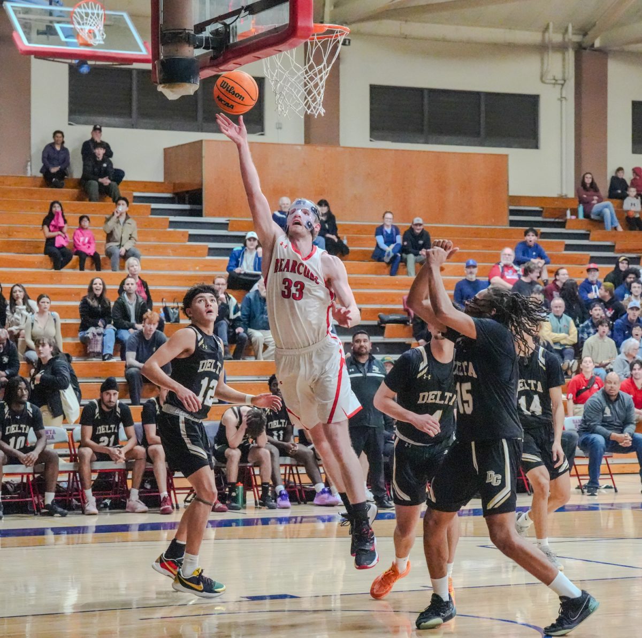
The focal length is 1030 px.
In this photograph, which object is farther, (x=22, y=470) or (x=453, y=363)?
(x=22, y=470)

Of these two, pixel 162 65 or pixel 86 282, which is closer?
pixel 162 65

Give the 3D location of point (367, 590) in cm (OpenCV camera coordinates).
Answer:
(30, 176, 673)

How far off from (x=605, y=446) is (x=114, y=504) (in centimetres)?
610

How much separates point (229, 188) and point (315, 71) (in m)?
5.28

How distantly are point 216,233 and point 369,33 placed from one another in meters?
6.96

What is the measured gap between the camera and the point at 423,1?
21.5 meters

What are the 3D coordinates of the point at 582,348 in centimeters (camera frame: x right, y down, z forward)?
(402, 45, 1588)

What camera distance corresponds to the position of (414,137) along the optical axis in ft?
76.2

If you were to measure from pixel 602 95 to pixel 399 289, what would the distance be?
957 centimetres

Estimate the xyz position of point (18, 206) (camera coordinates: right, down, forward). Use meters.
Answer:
(-5.27, -1.96, 18.02)

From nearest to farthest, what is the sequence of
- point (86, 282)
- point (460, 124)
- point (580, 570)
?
point (580, 570), point (86, 282), point (460, 124)

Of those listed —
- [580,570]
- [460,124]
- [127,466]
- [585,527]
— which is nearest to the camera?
[580,570]

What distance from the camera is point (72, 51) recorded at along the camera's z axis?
11656mm

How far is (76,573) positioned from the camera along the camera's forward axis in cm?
734

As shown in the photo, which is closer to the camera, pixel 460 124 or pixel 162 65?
pixel 162 65

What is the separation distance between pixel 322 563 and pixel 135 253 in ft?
31.1

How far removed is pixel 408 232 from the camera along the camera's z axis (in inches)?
730

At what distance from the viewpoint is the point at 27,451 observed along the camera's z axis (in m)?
11.3

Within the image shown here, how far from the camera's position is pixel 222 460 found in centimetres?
1176

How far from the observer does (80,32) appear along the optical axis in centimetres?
1199

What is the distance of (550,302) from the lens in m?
16.8

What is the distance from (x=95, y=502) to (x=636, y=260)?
13.0m
